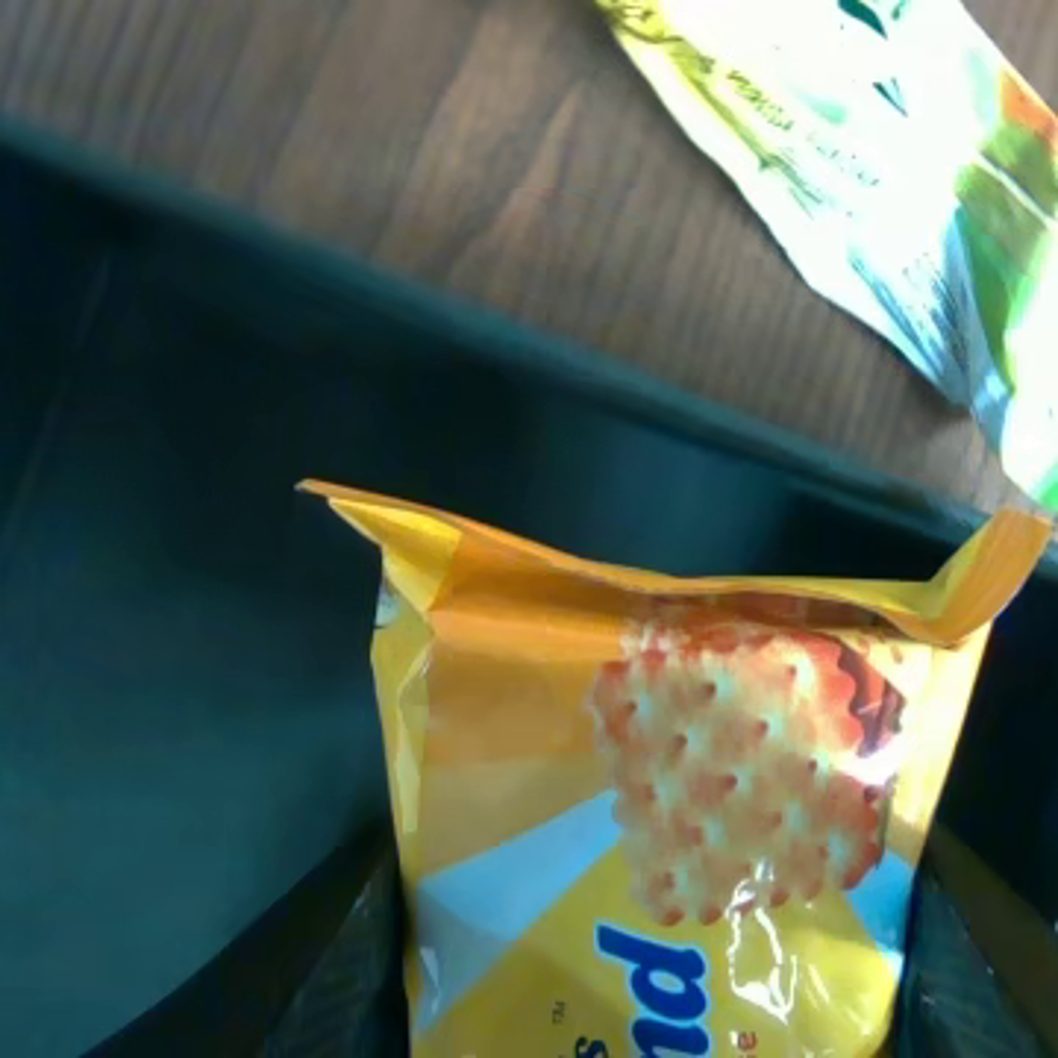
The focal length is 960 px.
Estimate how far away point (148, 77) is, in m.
0.18
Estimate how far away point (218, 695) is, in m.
0.18
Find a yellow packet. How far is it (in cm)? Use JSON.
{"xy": [671, 739], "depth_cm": 7.9}
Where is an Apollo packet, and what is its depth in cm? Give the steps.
Location: (886, 142)
Endpoints: (807, 277), (1017, 76)
Apparent size = √((1017 - 807)² + (277 - 76)²) = 291 px
True size ≈ 4.7 cm
Distance = focal length × true size / apparent size = 960 × 4.7 / 291 = 15.5 cm
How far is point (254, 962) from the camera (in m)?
0.06
